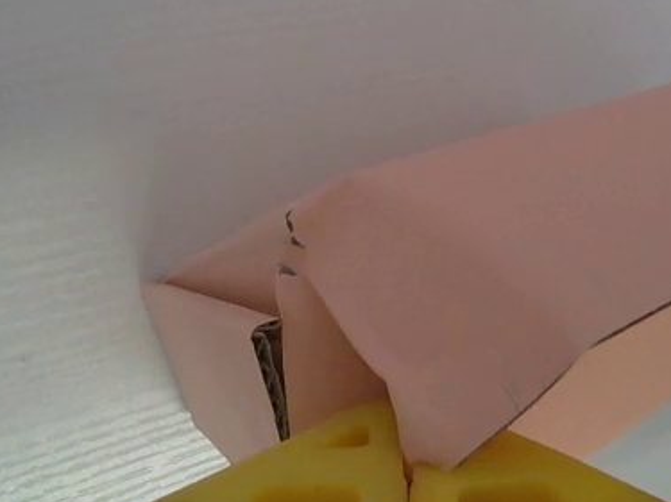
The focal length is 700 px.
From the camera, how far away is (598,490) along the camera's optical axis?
0.07 m

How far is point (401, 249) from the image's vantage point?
9.0cm

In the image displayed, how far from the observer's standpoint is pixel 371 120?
196 millimetres

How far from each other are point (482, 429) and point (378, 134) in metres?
0.13

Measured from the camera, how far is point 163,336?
174mm

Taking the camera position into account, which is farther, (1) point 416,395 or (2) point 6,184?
(2) point 6,184

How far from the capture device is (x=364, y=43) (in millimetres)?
191

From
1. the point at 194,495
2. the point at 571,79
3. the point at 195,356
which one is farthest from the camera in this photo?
the point at 571,79

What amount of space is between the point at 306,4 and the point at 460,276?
121 mm

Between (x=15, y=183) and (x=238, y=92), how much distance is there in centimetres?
5.6

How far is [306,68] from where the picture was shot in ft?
0.61

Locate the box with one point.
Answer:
(580, 236)

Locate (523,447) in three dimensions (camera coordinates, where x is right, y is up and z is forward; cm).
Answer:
(2.1, -2.1, 7.8)

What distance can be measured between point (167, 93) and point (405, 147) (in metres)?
0.07

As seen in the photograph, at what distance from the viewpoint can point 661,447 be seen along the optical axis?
279mm

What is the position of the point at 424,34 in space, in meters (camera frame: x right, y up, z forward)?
(0.026, 0.063, 0.199)

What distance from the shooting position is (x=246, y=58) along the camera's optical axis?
0.581 ft

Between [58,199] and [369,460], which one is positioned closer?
[369,460]
